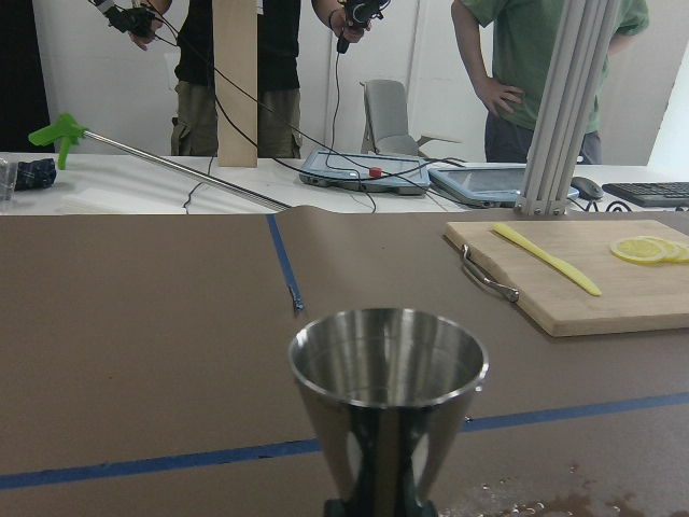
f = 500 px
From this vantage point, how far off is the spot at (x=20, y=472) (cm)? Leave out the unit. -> 27.2
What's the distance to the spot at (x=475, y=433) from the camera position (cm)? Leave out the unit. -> 32.6
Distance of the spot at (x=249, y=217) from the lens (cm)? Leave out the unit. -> 63.8
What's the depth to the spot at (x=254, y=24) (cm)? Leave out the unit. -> 110.1
